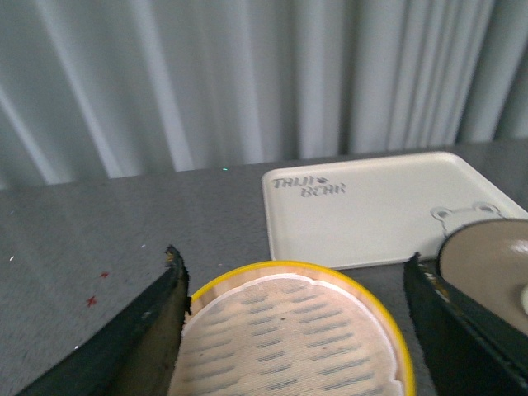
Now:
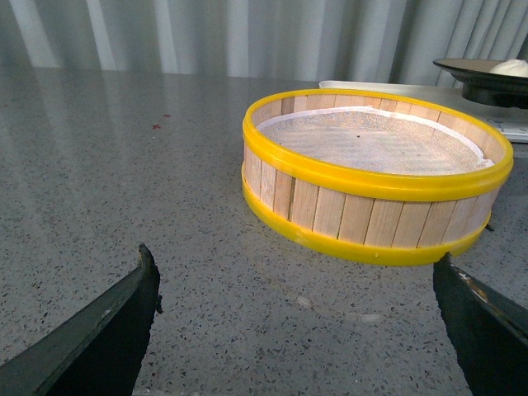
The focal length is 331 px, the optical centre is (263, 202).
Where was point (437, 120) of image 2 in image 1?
[359, 297]
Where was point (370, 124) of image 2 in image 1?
[296, 291]
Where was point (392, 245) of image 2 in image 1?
out of view
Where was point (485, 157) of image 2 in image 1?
[397, 375]
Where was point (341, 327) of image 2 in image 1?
out of view
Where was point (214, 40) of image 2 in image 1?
[154, 138]
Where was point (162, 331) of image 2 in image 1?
out of view
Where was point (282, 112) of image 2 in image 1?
[202, 307]
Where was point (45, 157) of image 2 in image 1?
out of view
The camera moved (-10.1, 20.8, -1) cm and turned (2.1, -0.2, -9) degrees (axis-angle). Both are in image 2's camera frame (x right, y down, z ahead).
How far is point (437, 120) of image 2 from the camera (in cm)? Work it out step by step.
In image 1: (359, 297)
Lens distortion: small
Without the rotation = (359, 297) rotated by (-2.1, 0.2, 9) degrees = (344, 325)
Shift in y = 325 - 120 = 205 px
Pixels from centre = 325 - 202 = 123 px
Depth = (focal length * move down - pixels from centre * move ahead) / shift = (331 * 20.8 - 123 * (-1)) / 205 = (6884.8 - (-123)) / 205 = 7007.8 / 205 = 34.2 cm
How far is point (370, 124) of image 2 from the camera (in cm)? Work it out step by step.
In image 1: (296, 291)
Lens distortion: small
Without the rotation = (296, 291) rotated by (-2.1, 0.2, 9) degrees = (282, 308)
Shift in y = 308 - 124 = 184 px
Pixels from centre = 308 - 202 = 106 px
Depth = (focal length * move down - pixels from centre * move ahead) / shift = (331 * 20.8 - 106 * (-1)) / 184 = (6884.8 - (-106)) / 184 = 6990.8 / 184 = 38.0 cm
